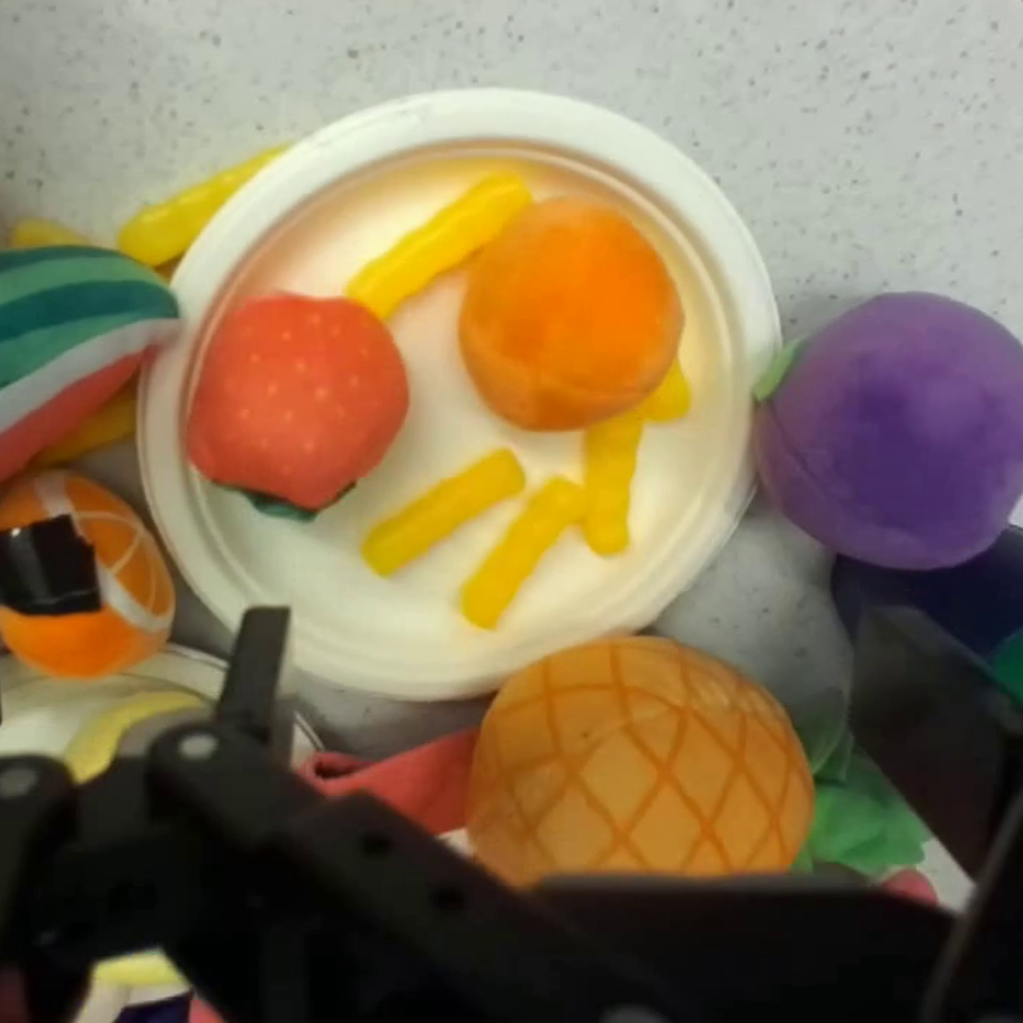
| required jaw opening for the plush strawberry | 0.052 metres. |
| the white plate/the orange plushie near (x=573, y=313) farther from lens | The white plate. |
| the purple plushie near (x=907, y=429) / the plush pineapple near (x=642, y=755) distance | 0.102 metres. |
| the purple plushie near (x=907, y=429) span across | 0.062 metres. |
| the plush strawberry near (x=299, y=398) to the orange plushie near (x=573, y=313) dist | 0.065 metres. |
